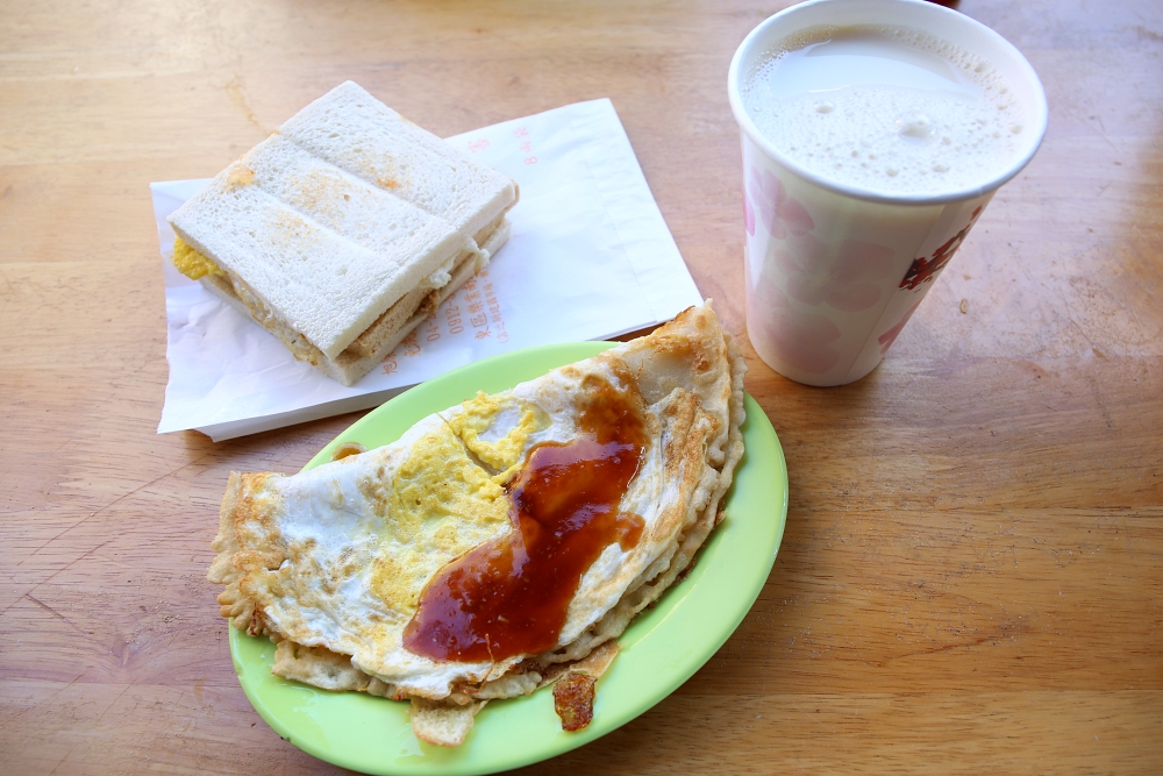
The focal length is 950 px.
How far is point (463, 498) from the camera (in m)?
0.292
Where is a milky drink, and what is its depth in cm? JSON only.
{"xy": [886, 109], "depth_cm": 27.5}
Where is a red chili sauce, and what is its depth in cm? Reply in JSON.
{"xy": [539, 542], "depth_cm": 28.4}
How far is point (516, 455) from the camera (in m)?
0.299
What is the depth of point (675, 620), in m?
0.273
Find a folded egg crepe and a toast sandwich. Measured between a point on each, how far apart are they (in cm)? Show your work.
Folded egg crepe: at (492, 533), depth ~ 28.7 cm
Toast sandwich: at (343, 232), depth ~ 36.7 cm
Difference in the image plane ~ 12.3 cm
Depth difference = 36.7 - 28.7 = 8.0 cm
Total distance = sqrt(difference in the image plane**2 + depth difference**2) = sqrt(12.3**2 + 8.0**2) = 14.7 cm
